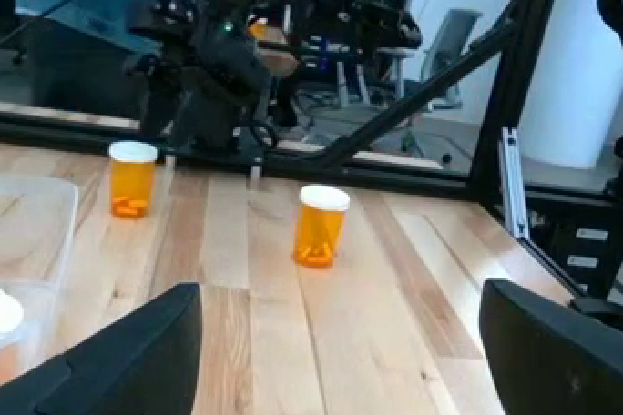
The distance from the gripper fingertips to the round white cap at 328,199 is what? Answer in meters. Return JSON.
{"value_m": 0.432}
